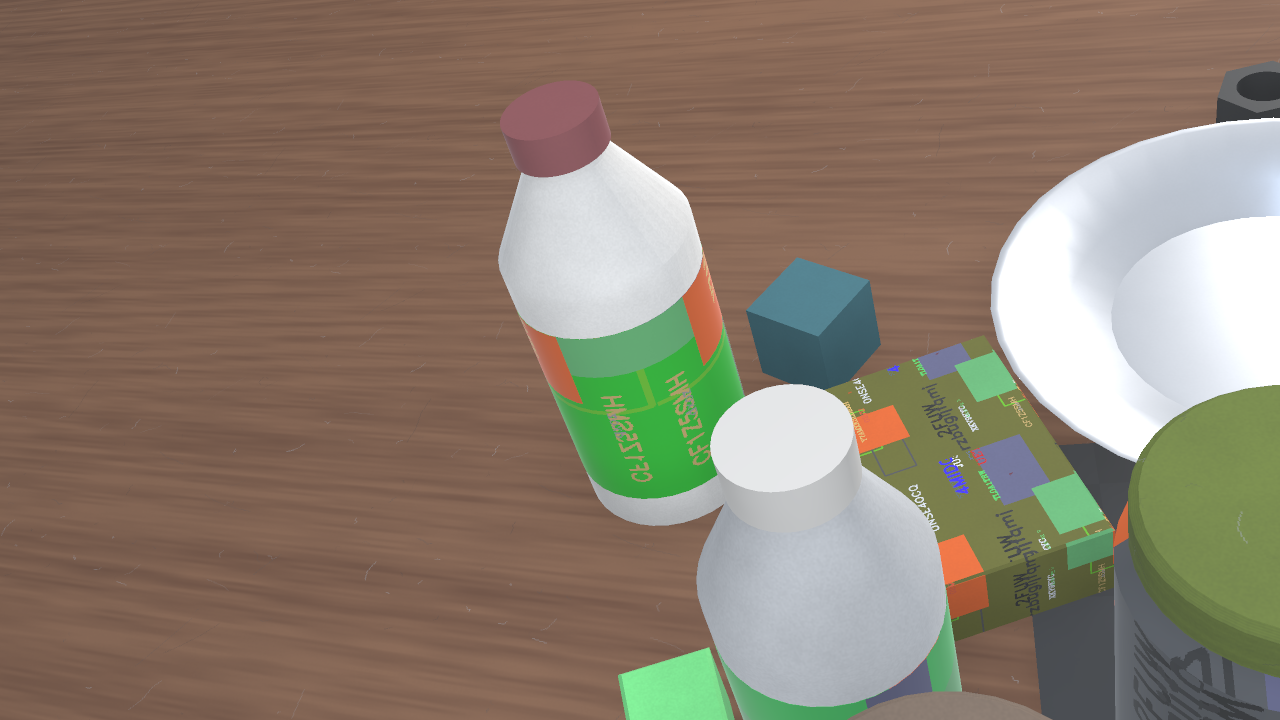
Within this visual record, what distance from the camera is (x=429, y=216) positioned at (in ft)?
2.059

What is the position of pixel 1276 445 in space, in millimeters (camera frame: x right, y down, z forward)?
(129, 17, 258)

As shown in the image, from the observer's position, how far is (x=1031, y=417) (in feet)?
1.302

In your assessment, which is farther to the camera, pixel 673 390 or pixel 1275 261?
pixel 1275 261

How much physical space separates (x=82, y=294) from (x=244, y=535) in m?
0.235

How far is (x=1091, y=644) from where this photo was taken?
1.206 feet

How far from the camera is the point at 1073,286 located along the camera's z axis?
460 millimetres

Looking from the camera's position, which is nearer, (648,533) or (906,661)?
(906,661)

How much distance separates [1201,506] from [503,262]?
0.713 feet

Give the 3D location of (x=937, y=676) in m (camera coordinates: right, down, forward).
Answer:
(0.069, 0.073, 0.292)

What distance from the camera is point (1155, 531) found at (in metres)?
0.250

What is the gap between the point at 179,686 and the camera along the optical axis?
44.9 cm

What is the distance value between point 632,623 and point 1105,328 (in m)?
0.196

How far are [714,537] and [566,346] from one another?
120 millimetres

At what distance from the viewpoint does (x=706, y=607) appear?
0.945ft

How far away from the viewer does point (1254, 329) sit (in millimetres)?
432

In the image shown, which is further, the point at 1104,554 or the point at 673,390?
the point at 673,390

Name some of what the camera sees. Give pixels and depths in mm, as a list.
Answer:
- box [983,484]: 383 mm
